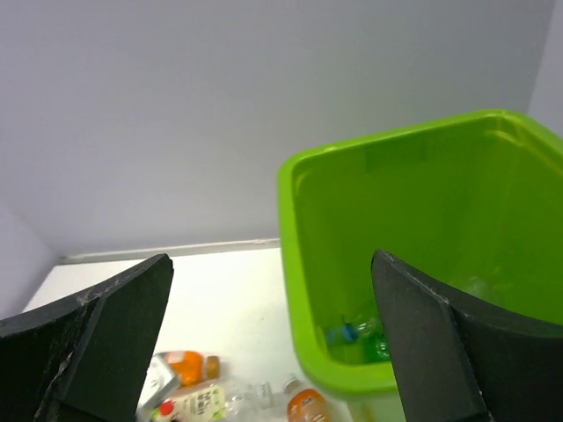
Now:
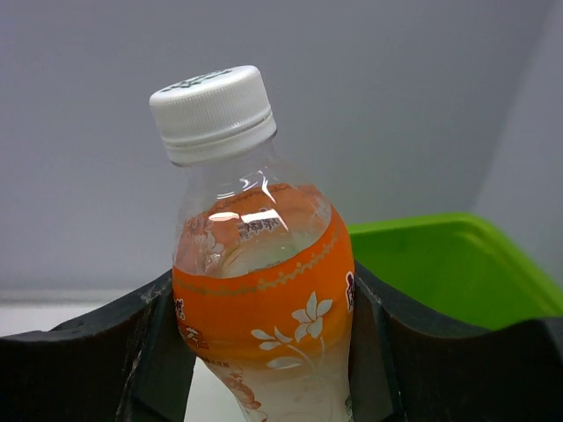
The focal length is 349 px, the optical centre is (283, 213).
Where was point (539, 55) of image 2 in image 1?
out of view
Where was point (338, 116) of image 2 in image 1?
[365, 26]
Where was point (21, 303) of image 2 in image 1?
[106, 248]
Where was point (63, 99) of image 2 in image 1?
[104, 50]
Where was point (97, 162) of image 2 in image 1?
[142, 108]
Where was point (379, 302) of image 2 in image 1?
on the gripper
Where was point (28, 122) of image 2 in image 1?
[81, 77]
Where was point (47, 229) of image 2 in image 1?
[113, 178]
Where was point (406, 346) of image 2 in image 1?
on the gripper
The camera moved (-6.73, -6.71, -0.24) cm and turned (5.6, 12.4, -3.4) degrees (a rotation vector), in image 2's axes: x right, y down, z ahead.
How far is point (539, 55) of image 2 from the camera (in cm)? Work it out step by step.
Match in image 1: out of view, so can't triangulate
Depth by eye ≈ 46.4 cm
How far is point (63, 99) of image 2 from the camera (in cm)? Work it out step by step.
Match in image 1: (104, 50)
Lens distortion: small
Without the rotation = (104, 50) rotated by (-5.6, -12.4, 3.4) degrees = (17, 56)
Disparity in x = 17 - 63 = -46 px
Pixels from centre = 17 - 283 = -266 px
Depth = (focal length * move right - pixels from centre * move ahead) / disparity = (349 * (-6.73) - (-266) * (-0.24)) / (-46) = (-2348.77 - 63.84) / (-46) = -2412.61 / (-46) = 52.4 cm
